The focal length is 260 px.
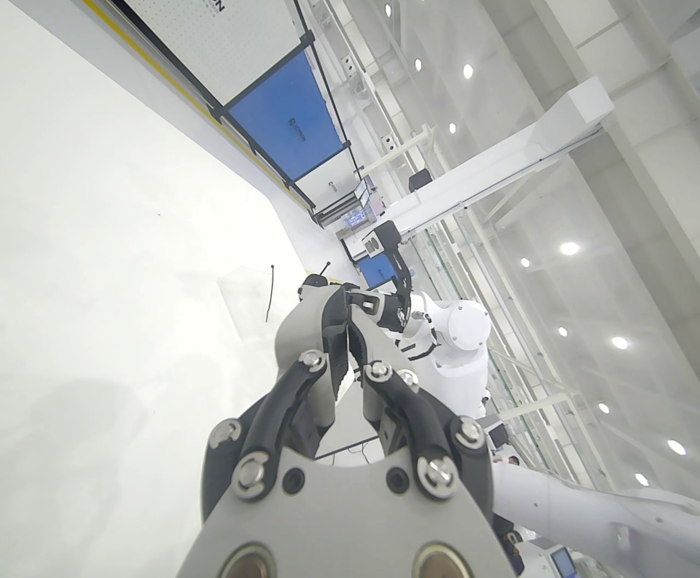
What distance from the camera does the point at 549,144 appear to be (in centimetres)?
235.9

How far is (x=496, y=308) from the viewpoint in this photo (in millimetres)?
4686

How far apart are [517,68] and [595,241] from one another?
6.895 ft

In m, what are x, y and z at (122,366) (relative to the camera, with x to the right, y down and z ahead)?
(-0.179, 0.051, 0.198)

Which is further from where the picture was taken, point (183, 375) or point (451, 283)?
point (451, 283)

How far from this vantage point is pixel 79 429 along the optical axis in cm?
15.6

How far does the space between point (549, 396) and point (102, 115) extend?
19.623 ft

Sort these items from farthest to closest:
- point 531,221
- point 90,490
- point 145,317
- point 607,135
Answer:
point 531,221 > point 607,135 > point 145,317 > point 90,490

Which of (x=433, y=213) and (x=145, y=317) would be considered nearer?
(x=145, y=317)

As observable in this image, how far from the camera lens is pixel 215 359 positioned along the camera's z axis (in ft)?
0.95

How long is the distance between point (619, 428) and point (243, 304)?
17.618 ft

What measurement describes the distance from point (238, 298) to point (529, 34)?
153.38 inches

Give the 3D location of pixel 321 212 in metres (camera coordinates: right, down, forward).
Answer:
(-0.340, -1.464, 3.966)

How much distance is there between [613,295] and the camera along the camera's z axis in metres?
2.82

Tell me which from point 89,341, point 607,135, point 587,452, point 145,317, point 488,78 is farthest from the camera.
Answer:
point 587,452

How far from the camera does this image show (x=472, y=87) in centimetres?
319.3

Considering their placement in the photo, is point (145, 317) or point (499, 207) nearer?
point (145, 317)

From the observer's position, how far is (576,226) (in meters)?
2.92

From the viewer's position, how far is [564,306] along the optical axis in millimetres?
3597

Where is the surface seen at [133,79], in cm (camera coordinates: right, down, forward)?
(-113.7, -122.0, 128.4)

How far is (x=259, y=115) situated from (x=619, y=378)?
5181 mm

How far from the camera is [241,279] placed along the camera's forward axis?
0.42 metres

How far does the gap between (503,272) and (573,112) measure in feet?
8.98
